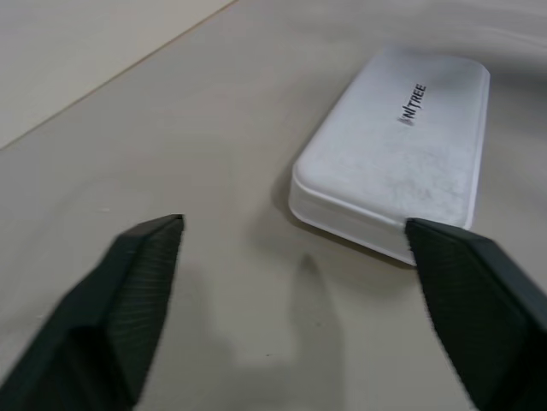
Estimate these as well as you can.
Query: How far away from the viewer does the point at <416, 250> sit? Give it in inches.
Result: About 3.8 inches from the camera.
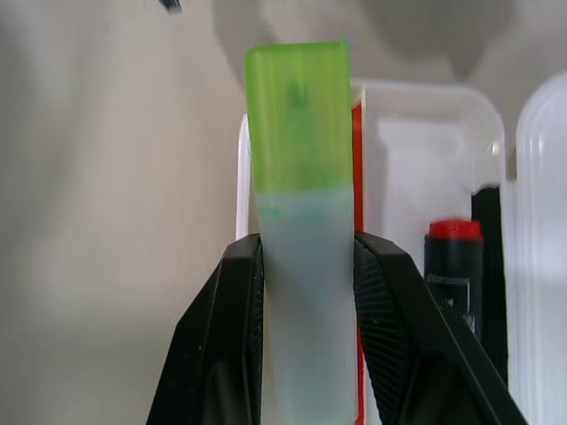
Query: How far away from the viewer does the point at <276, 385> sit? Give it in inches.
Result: About 4.0 inches from the camera.
